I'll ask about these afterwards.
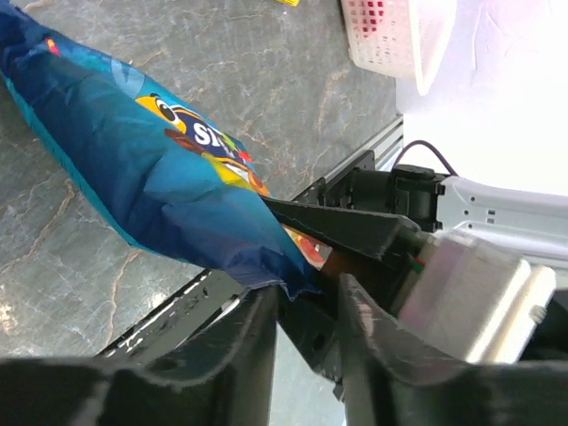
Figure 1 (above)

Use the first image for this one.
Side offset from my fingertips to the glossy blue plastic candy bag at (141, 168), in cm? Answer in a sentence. With respect to the gripper tips, the lateral displacement of the glossy blue plastic candy bag at (141, 168) is 6.6 cm left.
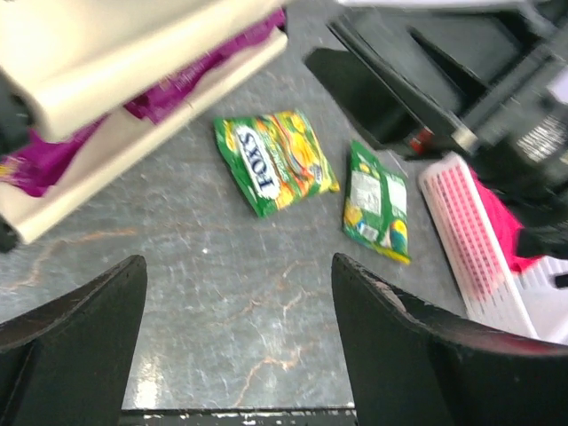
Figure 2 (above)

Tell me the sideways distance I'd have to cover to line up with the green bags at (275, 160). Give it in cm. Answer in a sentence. For the fingers to line up with the green bags at (275, 160), the hand should shift 4.6 cm right.
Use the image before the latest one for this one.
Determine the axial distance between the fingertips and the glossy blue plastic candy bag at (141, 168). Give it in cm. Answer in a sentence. The fingertips would draw level with the glossy blue plastic candy bag at (141, 168) after a forward move of 4.1 cm.
